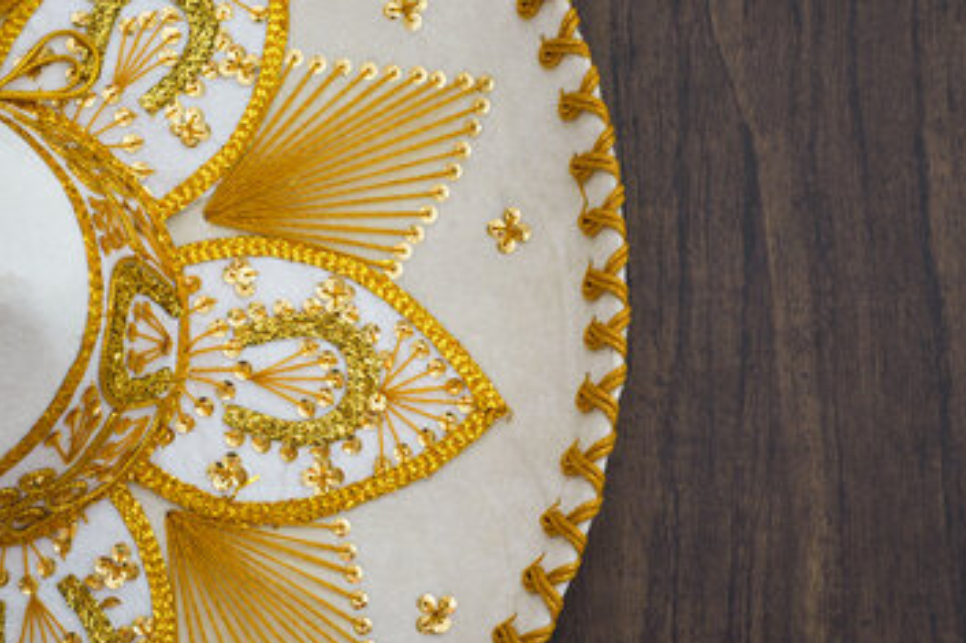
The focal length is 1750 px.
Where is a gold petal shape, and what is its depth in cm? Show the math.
Position in the image: (310, 387)
Opposite edges: (184, 392), (491, 384)
Apparent size = sqrt((491 - 184)^2 + (392 - 384)^2) = 307 px
Real size: about 11.4 cm
Distance from the camera = focal length * real size / apparent size = 1750 * 11.4 / 307 = 65.0 cm
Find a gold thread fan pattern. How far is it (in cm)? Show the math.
Position in the image: (354, 157)
Opposite edges: (206, 217), (488, 105)
Apparent size = sqrt((488 - 206)^2 + (217 - 105)^2) = 303 px
Real size: about 11.4 cm
Distance from the camera = focal length * real size / apparent size = 1750 * 11.4 / 303 = 65.8 cm
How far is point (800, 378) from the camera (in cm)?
82.1
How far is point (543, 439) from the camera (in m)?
0.69
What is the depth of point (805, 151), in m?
0.83
